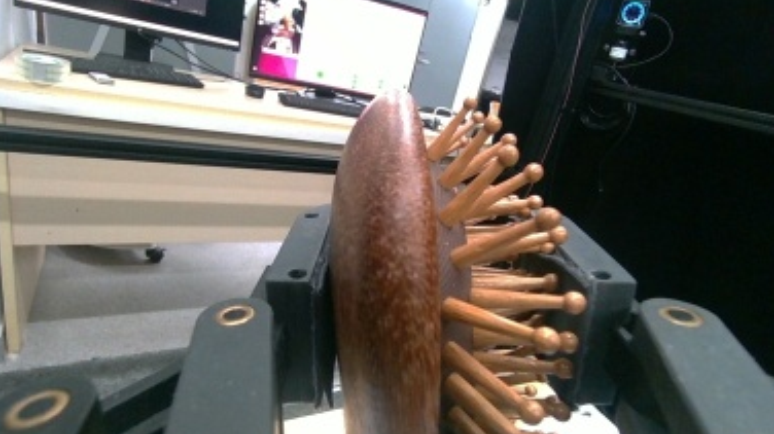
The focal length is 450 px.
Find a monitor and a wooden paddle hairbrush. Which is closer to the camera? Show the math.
Monitor: pixel (336, 35), depth: about 157.3 cm
Wooden paddle hairbrush: pixel (408, 280), depth: about 7.0 cm
Depths: 7.0 < 157.3
Closer to the camera: wooden paddle hairbrush
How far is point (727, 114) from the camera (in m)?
1.01
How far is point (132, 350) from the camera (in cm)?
129.8
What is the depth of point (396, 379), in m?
0.07
